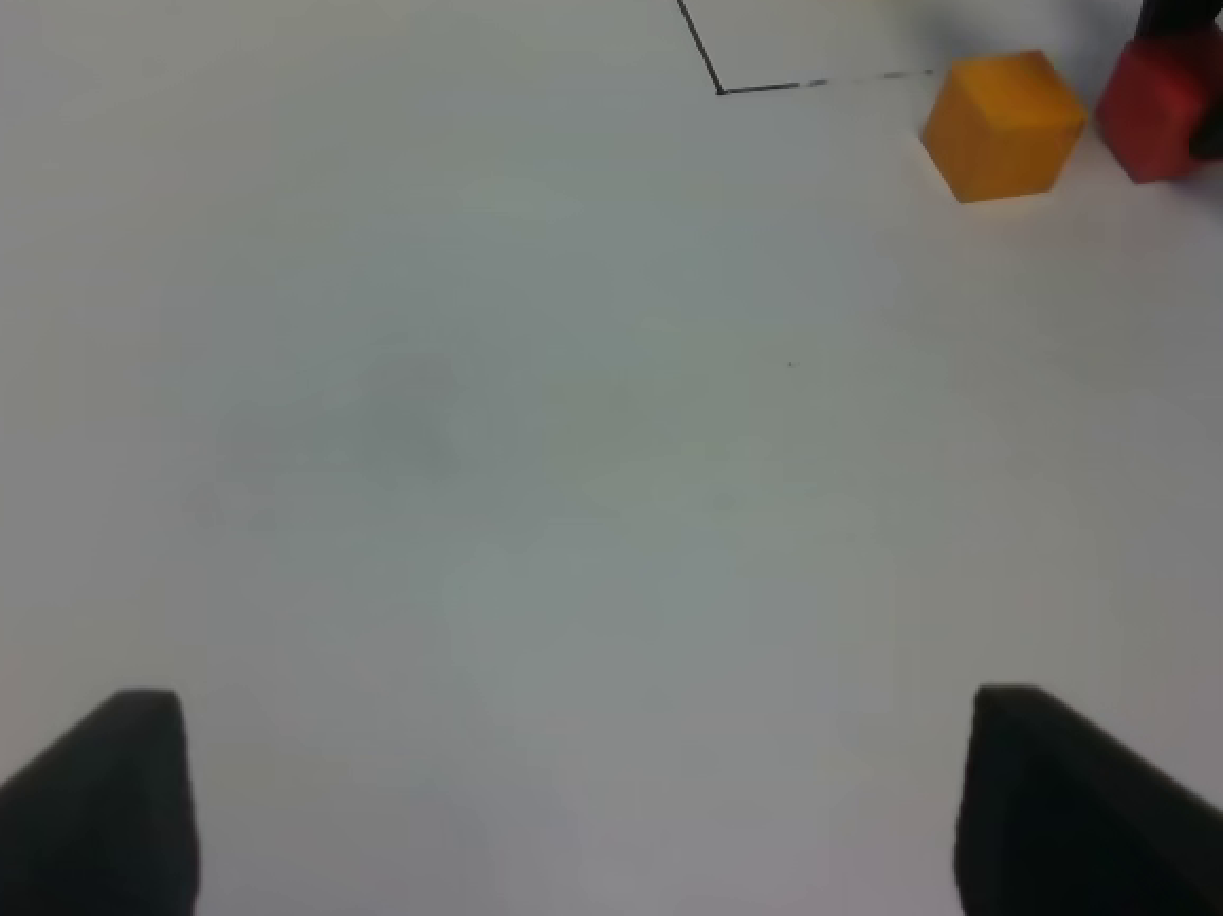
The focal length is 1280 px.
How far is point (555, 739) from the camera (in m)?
0.369
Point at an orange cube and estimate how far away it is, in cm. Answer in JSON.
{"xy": [1006, 123], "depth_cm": 48.1}
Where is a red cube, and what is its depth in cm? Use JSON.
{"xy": [1154, 106], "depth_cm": 49.7}
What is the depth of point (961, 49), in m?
0.562
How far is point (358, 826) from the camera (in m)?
0.351
